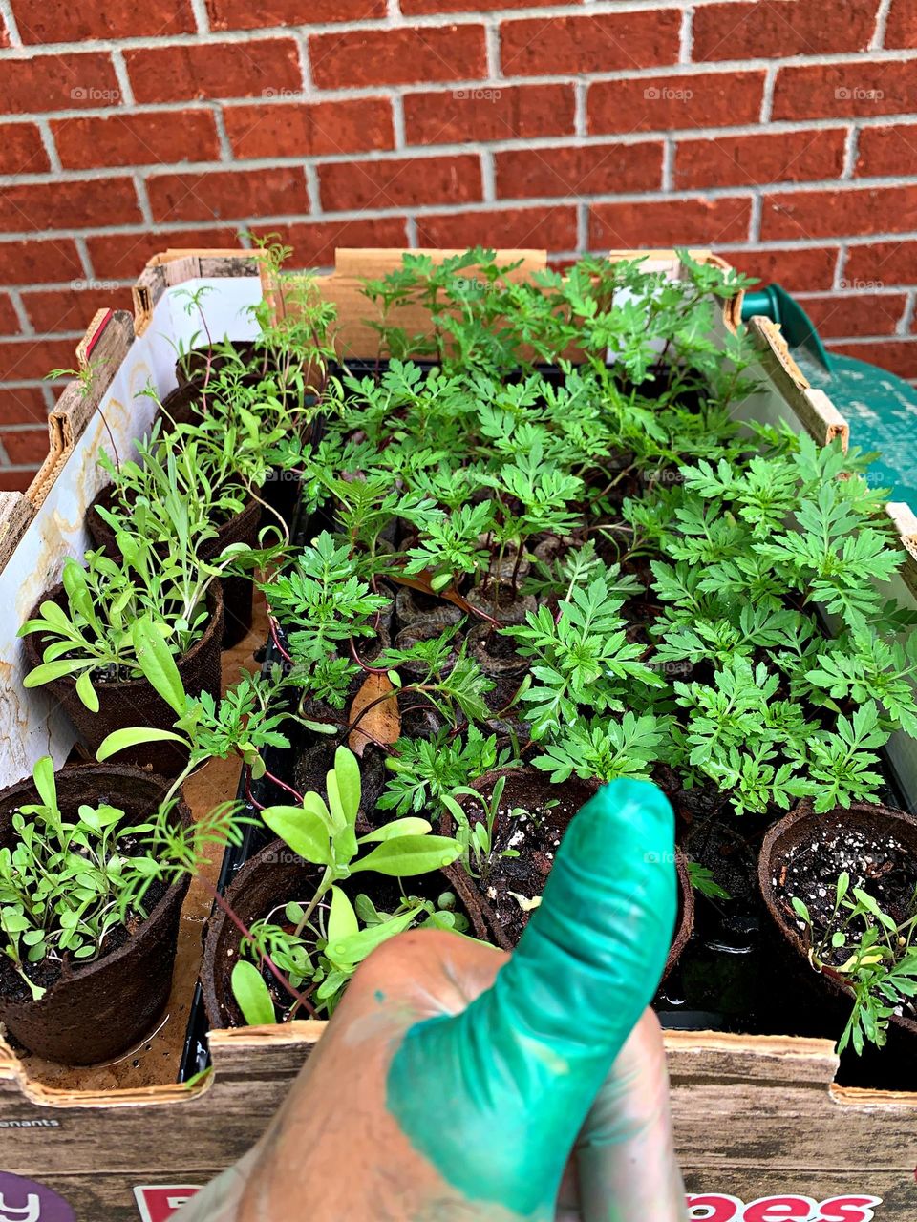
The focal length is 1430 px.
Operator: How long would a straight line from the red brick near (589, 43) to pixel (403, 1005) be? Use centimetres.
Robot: 116.2 centimetres.
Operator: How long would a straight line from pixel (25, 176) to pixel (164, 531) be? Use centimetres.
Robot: 70.5 centimetres.
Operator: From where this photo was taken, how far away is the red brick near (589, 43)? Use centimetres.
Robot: 154.3 centimetres.
